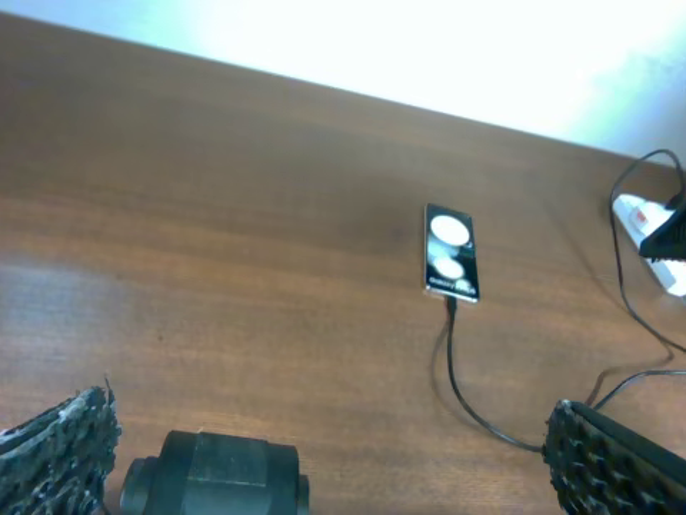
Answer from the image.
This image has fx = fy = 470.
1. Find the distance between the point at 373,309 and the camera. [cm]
52.0 centimeters
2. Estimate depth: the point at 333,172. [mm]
673 millimeters
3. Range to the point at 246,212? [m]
0.570 meters
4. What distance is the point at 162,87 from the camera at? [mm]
706 millimeters
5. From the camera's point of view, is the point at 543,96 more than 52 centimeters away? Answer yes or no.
yes
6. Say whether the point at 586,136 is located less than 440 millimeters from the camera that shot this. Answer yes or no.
no
